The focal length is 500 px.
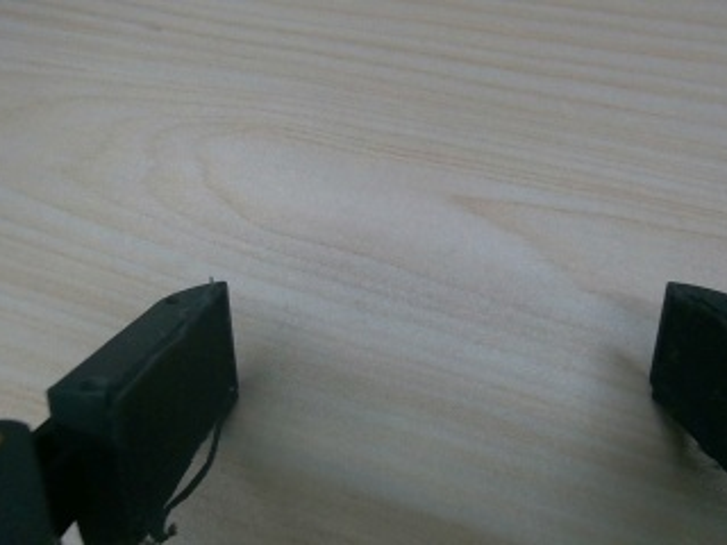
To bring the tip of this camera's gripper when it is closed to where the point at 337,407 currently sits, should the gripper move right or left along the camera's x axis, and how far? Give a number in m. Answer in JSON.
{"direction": "left", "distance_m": 0.022}

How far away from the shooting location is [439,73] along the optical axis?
0.472 ft

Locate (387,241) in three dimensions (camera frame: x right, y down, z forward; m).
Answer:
(0.006, -0.007, 0.118)

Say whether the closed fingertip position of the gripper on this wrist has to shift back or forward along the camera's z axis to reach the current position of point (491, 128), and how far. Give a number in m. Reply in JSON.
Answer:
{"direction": "forward", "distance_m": 0.021}

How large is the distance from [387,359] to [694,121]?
10.8 centimetres

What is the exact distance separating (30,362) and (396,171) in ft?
0.304

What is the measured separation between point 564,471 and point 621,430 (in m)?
0.014

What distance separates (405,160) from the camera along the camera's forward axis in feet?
0.423

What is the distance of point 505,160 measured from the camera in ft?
0.417

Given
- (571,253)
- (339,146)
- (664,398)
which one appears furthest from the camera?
(339,146)

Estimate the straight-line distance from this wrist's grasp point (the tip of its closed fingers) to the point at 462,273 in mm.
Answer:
8

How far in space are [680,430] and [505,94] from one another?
3.81 inches

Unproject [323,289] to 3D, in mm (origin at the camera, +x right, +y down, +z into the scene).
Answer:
(-9, 4, 113)

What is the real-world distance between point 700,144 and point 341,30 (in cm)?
11.0

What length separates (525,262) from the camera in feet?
0.369

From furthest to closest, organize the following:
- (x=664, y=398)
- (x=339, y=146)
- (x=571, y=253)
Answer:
(x=339, y=146) > (x=571, y=253) > (x=664, y=398)

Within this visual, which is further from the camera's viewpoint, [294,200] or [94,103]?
[94,103]

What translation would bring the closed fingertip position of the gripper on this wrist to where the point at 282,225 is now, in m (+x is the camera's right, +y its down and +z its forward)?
(-0.036, -0.018, 0.010)

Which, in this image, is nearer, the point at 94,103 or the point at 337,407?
the point at 337,407

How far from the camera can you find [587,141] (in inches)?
5.05

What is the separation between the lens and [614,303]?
0.347ft

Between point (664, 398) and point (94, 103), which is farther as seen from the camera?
point (94, 103)

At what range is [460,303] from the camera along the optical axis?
0.356 feet

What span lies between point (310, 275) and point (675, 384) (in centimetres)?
7.6

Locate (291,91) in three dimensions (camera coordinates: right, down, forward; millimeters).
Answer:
(-20, -52, 144)

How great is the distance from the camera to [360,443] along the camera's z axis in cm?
9.6

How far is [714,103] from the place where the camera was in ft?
0.434
